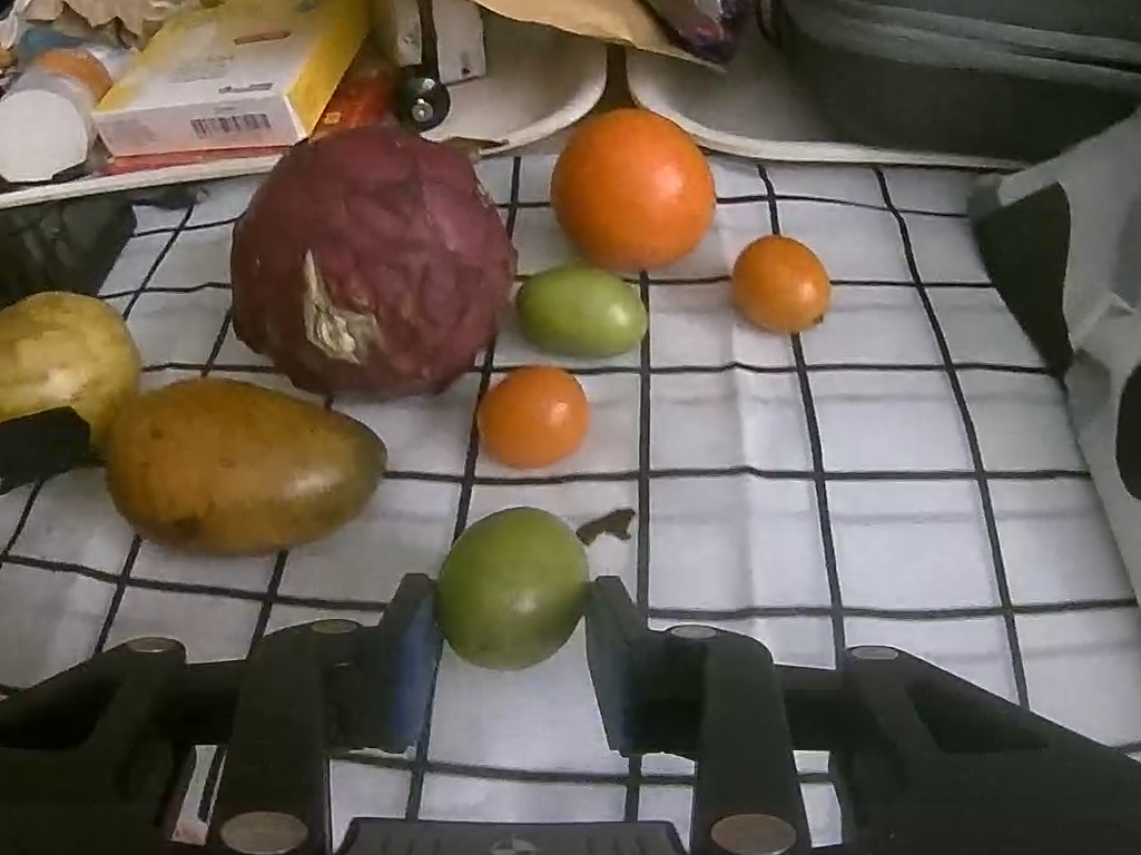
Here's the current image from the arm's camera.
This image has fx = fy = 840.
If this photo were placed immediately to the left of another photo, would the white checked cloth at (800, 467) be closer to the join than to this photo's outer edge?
yes
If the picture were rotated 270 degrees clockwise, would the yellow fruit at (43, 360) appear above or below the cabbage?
below
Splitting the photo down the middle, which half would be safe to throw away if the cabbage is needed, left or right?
right
